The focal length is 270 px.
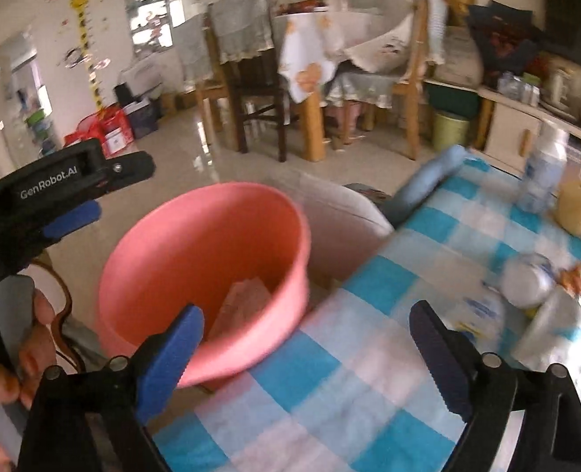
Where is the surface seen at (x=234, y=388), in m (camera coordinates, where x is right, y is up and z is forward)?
(-0.044, -0.116, 0.180)

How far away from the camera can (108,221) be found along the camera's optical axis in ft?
4.277

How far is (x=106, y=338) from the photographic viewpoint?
0.167m

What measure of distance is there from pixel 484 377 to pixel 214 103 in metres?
2.174

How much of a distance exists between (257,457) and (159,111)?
11.351ft

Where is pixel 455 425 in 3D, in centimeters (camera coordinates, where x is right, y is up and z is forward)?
(11.3, -13.5, 12.9)

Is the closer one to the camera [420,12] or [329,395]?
[329,395]

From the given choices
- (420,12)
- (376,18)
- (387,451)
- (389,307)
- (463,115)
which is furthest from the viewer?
(463,115)

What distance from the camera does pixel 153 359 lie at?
7.3 cm

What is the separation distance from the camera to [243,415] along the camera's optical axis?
6.42 inches

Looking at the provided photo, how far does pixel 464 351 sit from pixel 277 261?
254 mm

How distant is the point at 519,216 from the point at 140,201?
165.3 cm

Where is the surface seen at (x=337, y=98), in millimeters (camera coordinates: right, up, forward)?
(237, 728, 1292)

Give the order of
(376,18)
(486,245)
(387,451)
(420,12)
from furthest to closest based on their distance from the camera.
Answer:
(376,18), (420,12), (486,245), (387,451)

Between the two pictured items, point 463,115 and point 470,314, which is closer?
point 470,314

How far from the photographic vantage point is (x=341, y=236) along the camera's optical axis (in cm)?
32.4

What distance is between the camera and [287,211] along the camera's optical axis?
253 millimetres

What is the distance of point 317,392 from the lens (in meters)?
0.171

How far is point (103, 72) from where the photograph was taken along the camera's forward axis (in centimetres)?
200.3

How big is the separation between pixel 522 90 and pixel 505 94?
90 millimetres

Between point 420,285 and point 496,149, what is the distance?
4.091 feet

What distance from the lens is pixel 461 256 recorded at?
0.797 ft

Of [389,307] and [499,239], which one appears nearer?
[389,307]
